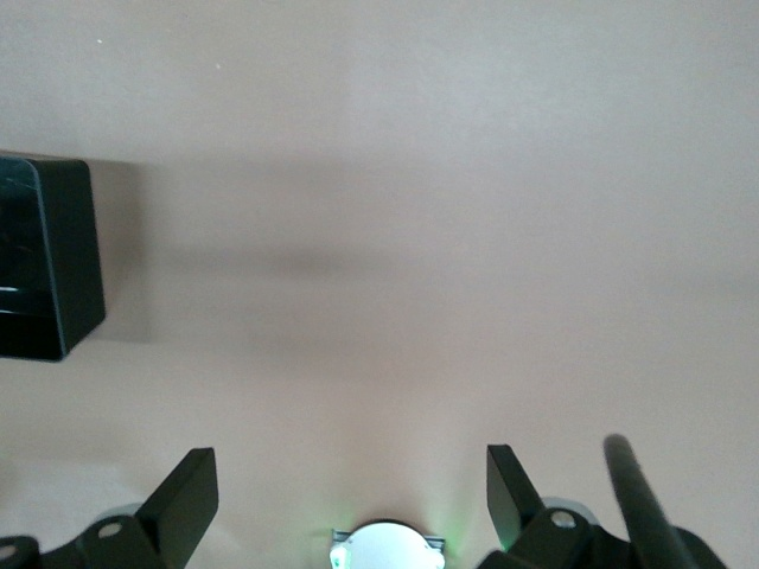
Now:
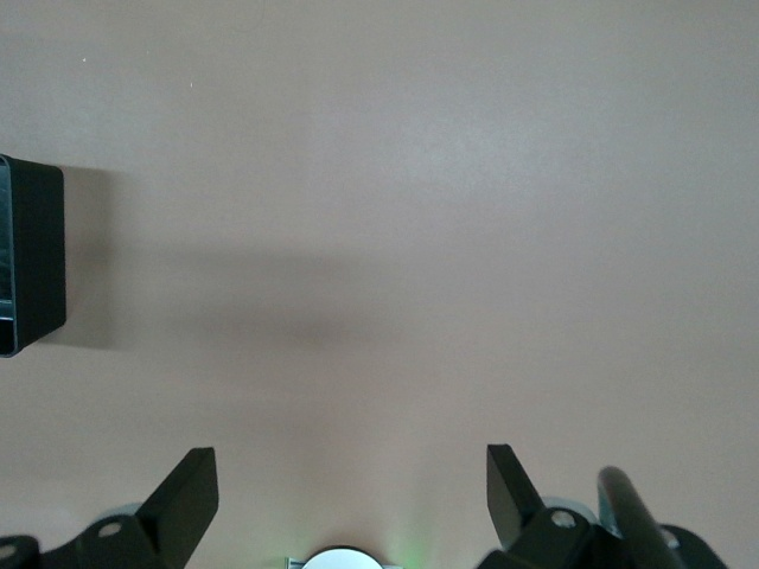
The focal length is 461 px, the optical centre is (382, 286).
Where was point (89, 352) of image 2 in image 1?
[131, 345]
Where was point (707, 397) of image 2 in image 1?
[758, 384]
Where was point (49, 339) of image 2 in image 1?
[92, 335]
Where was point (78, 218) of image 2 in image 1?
[109, 213]
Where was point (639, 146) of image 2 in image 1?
[711, 123]
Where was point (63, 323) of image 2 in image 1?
[103, 318]
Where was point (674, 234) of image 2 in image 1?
[740, 219]
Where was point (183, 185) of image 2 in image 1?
[214, 176]
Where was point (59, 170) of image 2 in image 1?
[85, 164]
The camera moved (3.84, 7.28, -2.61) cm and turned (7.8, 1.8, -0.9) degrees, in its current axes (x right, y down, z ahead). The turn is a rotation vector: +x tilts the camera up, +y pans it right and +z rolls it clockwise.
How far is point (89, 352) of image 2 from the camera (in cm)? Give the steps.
Same point in image 1: (131, 345)
Lens distortion: small
Corrected for the turn = (131, 345) rotated by (-7.8, -1.8, 0.9) degrees = (103, 408)
Shift in y = 408 − 352 = 56 px
Pixels from centre = 408 − 286 = 122 px
Depth = (focal length × move down − pixels from centre × move ahead) / shift = (461 × 7.28 − 122 × (-2.61)) / 56 = (3356.08 − (-318.42)) / 56 = 3674.5 / 56 = 65.6 cm
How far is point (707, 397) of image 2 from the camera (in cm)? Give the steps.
Same point in image 1: (758, 384)
Lens distortion: small
Corrected for the turn = (758, 384) rotated by (-7.8, -1.8, 0.9) degrees = (747, 455)
Shift in y = 455 − 397 = 58 px
Pixels from centre = 455 − 286 = 169 px
Depth = (focal length × move down − pixels from centre × move ahead) / shift = (461 × 7.28 − 169 × (-2.61)) / 58 = (3356.08 − (-441.09)) / 58 = 3797.17 / 58 = 65.5 cm
